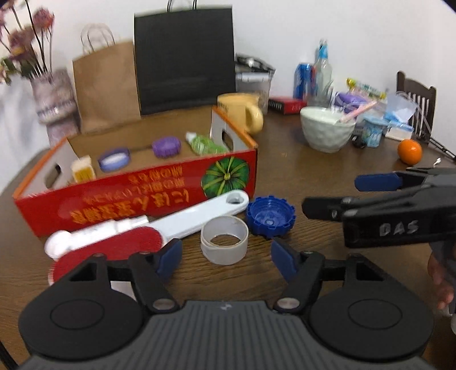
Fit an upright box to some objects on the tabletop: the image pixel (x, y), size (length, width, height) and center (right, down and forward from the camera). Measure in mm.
- white plastic ring: [232, 225], [45, 45, 23], [-3, 55, 202] mm
- blue plastic cap: [270, 217], [51, 48, 21], [46, 37, 226] mm

